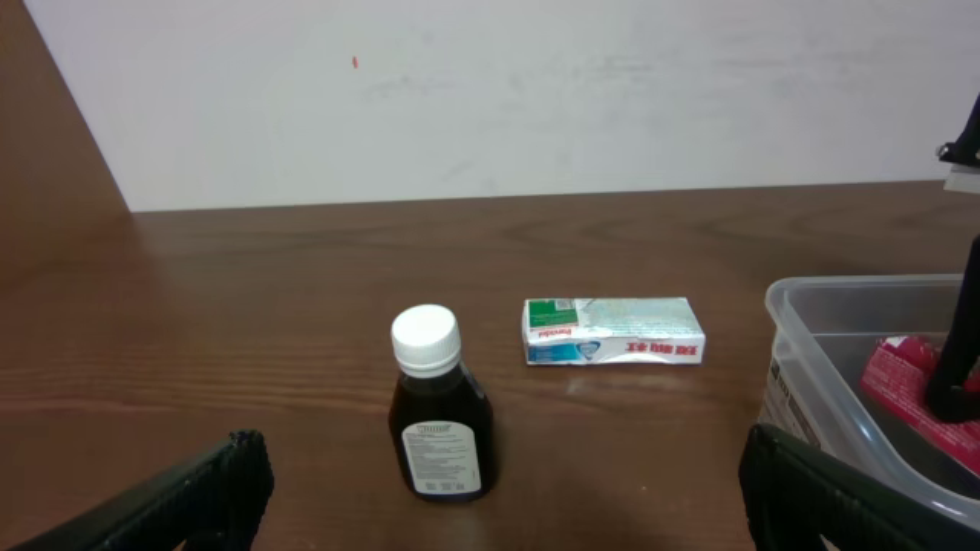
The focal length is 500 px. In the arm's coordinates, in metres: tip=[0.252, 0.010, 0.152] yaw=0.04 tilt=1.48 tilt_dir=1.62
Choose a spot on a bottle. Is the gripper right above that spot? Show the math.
Bottle: at (440, 415)
Going straight down, the gripper lands: below the image
Offset right in the image ≈ -0.030 m
Offset up in the image ≈ 0.100 m
Image right, in the arm's axes = (cos(yaw), sin(yaw)) = (cos(0.04), sin(0.04)) = (0.999, 0.040)
Image up, in the arm's axes = (-sin(yaw), cos(yaw)) = (-0.040, 0.999)
Move = offset right × image right + offset up × image up = -0.030 × (0.999, 0.040) + 0.100 × (-0.040, 0.999) = (-0.034, 0.099) m
Target = tip + move = (0.252, 0.010) + (-0.034, 0.099) = (0.218, 0.109) m
Distance to move = √((-0.034)² + 0.099²) = 0.105 m
Lined up (within 0.02 m)? 0.105 ≥ 0.02, so no
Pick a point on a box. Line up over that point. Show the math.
Box: at (584, 331)
Going straight down, the gripper lands: below the image
Offset right in the image ≈ 0.053 m
Offset up in the image ≈ 0.203 m
Image right, in the arm's axes = (cos(yaw), sin(yaw)) = (cos(0.04), sin(0.04)) = (0.999, 0.040)
Image up, in the arm's axes = (-sin(yaw), cos(yaw)) = (-0.040, 0.999)
Move = offset right × image right + offset up × image up = 0.053 × (0.999, 0.040) + 0.203 × (-0.040, 0.999) = (0.045, 0.205) m
Target = tip + move = (0.252, 0.010) + (0.045, 0.205) = (0.297, 0.215) m
Distance to move = √(0.045² + 0.205²) = 0.210 m
Already lined up (within 0.02 m)? 0.210 ≥ 0.02, so no
